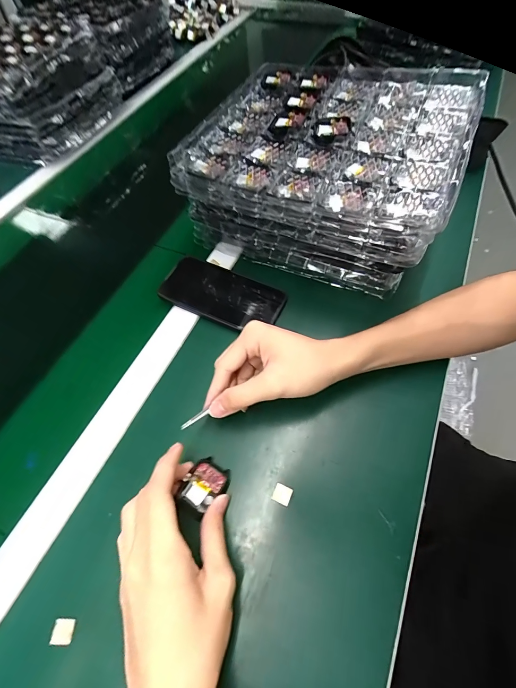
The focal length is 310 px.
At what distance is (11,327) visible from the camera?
103.1cm

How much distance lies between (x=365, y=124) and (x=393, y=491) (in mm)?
414

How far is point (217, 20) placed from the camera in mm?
969

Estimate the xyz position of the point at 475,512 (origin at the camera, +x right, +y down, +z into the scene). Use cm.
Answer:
(30.0, 23.2, 42.0)

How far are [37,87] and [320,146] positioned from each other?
578mm

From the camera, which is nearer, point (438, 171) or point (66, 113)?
point (438, 171)

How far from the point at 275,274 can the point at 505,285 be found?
265 millimetres

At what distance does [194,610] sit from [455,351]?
0.328 meters

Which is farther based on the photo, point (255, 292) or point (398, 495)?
point (255, 292)

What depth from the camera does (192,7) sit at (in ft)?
3.121

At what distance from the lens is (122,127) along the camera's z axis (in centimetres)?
69.7

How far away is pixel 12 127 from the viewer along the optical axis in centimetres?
57.5

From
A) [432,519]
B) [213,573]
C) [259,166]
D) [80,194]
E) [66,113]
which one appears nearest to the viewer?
[213,573]

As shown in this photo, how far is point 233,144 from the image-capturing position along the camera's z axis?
37.7 cm

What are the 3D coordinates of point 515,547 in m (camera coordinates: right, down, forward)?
(0.328, 0.258, 0.388)

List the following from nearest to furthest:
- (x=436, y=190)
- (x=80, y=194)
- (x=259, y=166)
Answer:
(x=436, y=190), (x=259, y=166), (x=80, y=194)

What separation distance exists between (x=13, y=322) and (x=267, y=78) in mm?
1071

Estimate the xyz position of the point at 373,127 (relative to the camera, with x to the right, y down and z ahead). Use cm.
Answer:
(13.6, -25.4, 35.9)

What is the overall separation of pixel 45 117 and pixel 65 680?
44.23 inches

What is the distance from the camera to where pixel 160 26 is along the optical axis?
79.2cm

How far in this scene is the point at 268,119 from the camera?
398 mm

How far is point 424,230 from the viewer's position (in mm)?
273
